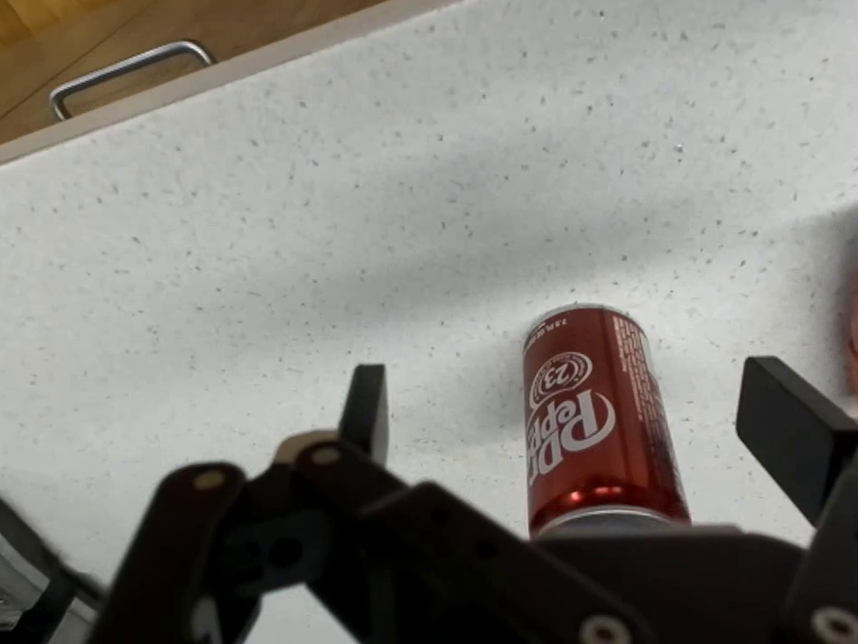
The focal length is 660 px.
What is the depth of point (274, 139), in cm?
25.1
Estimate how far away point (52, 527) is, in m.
0.457
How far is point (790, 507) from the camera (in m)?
0.377
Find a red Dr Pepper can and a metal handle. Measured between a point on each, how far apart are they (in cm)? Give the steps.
Red Dr Pepper can: at (601, 457), depth ~ 22.8 cm
Metal handle: at (183, 46), depth ~ 35.2 cm
Offset in the image plane ~ 27.2 cm
Depth offset = 35.2 - 22.8 = 12.4 cm
Total distance = sqrt(offset in the image plane**2 + depth offset**2) = sqrt(27.2**2 + 12.4**2) = 29.9 cm
